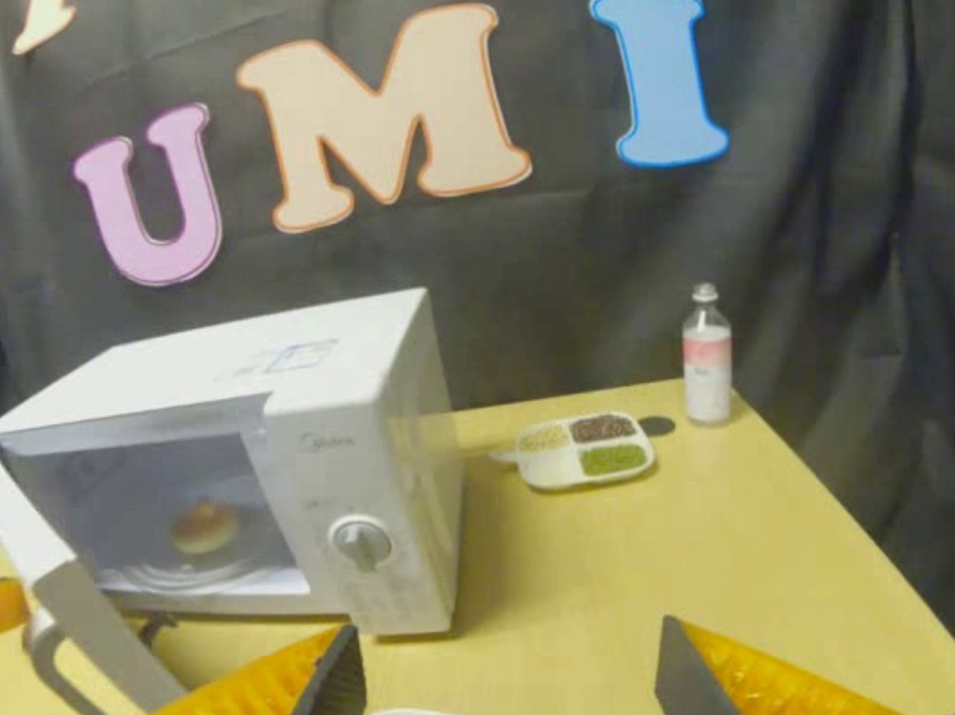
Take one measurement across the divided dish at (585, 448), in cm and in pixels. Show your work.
Physical size ≈ 16.7 cm
Edge pixels: (510, 463), (649, 440)
Apparent size = √((649 - 510)² + (463 - 440)²) = 141 px
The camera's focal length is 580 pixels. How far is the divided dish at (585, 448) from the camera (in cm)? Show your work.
Distance from the camera = focal length × physical size / apparent size = 580 × 16.7 / 141 = 68.7 cm
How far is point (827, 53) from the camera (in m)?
0.559
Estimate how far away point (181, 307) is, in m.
0.783
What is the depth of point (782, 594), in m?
0.402
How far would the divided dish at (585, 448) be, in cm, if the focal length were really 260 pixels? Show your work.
Distance from the camera = focal length × physical size / apparent size = 260 × 16.7 / 141 = 30.8 cm
